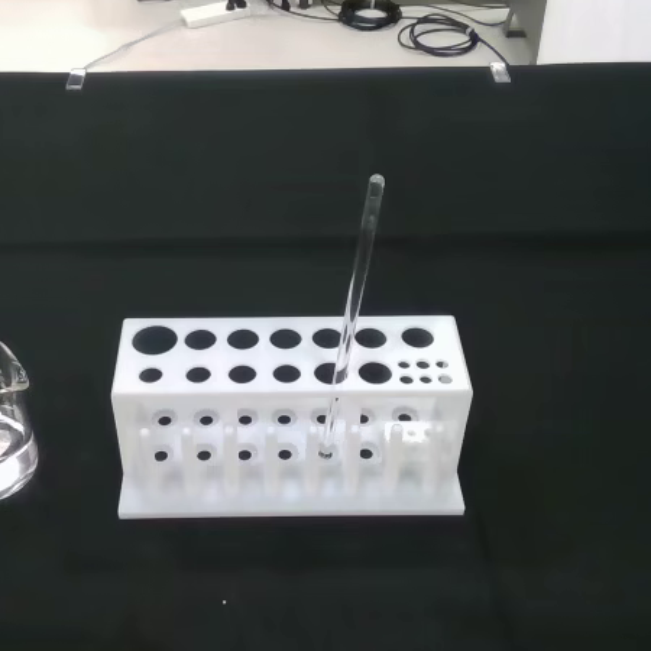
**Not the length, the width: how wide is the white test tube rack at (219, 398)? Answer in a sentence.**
To fit around the white test tube rack at (219, 398), the fingers should spread 13 cm.

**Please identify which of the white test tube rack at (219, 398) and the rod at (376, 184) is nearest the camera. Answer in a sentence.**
Of the two, the white test tube rack at (219, 398) and the rod at (376, 184), the one nearest the camera is the rod.

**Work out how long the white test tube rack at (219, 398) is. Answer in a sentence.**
Along its longest axis, the white test tube rack at (219, 398) measures 23 cm.

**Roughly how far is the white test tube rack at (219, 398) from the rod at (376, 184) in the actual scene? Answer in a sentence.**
The 3D distance between the white test tube rack at (219, 398) and the rod at (376, 184) comes to 18 cm.

